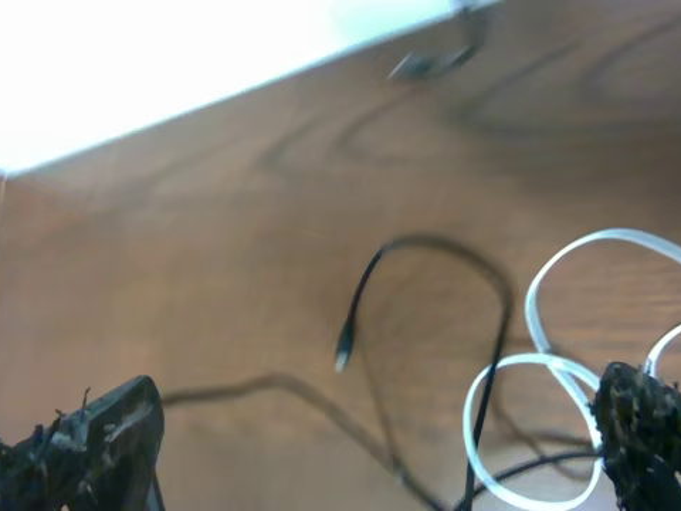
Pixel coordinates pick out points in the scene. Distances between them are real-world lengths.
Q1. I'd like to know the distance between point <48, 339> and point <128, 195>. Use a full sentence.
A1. Measured point to point, point <48, 339> and point <128, 195> are 0.20m apart.

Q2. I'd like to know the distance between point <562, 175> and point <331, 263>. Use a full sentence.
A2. Measured point to point, point <562, 175> and point <331, 263> are 0.20m apart.

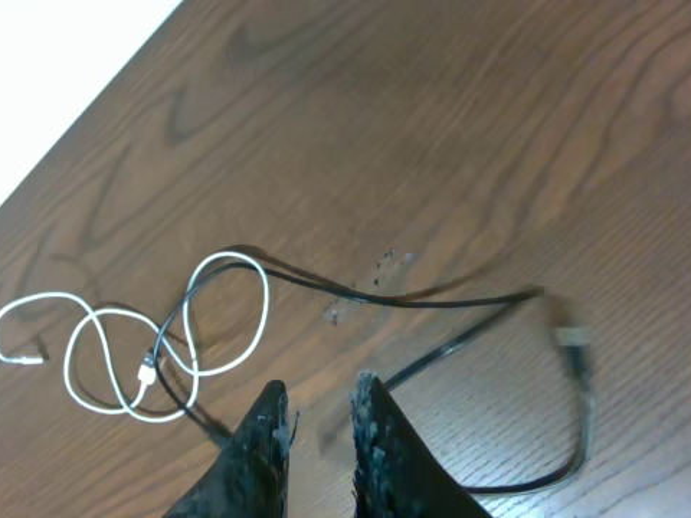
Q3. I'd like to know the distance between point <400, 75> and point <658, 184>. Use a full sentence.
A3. Measured point to point, point <400, 75> and point <658, 184> are 0.19m apart.

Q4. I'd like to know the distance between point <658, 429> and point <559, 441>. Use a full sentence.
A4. Measured point to point, point <658, 429> and point <559, 441> are 0.06m apart.

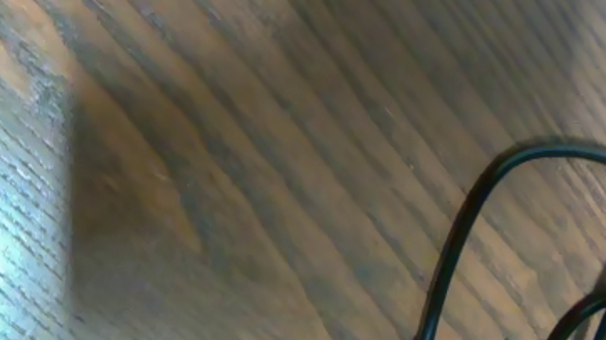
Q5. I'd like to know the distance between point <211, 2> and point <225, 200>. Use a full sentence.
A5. Measured point to point, point <211, 2> and point <225, 200> are 0.05m apart.

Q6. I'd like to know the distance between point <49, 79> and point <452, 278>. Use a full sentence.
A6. Measured point to point, point <49, 79> and point <452, 278> are 0.14m apart.

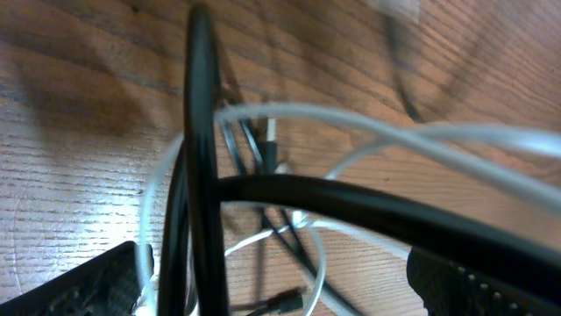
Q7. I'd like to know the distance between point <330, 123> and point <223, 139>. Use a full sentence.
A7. Measured point to point, point <330, 123> and point <223, 139> are 0.07m apart.

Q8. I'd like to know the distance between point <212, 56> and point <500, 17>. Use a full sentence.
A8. Measured point to point, point <212, 56> and point <500, 17> are 0.24m apart.

